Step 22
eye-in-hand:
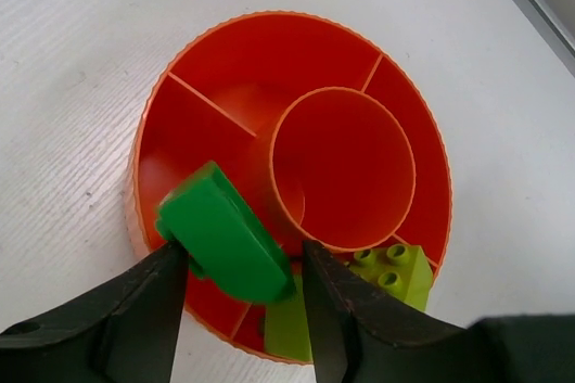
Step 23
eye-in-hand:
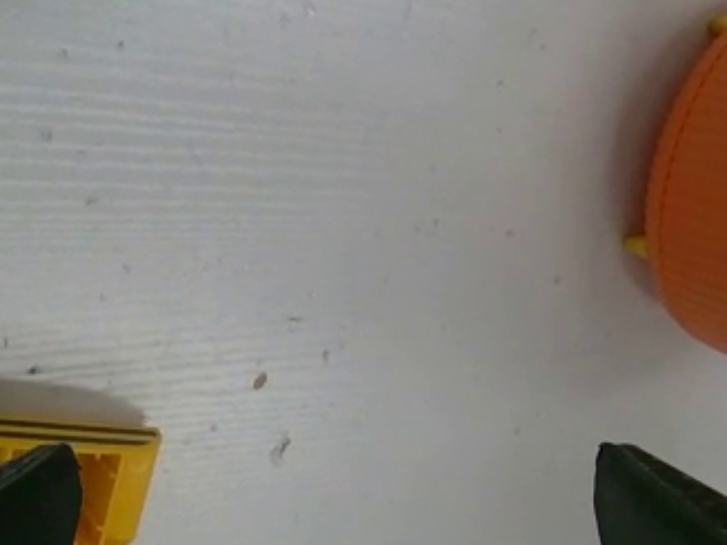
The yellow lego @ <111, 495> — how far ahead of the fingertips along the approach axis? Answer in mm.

Around 41 millimetres.

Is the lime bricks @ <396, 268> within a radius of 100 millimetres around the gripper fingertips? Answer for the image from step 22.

Yes.

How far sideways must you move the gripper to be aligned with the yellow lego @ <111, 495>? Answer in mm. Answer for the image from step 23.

Left 63 millimetres.

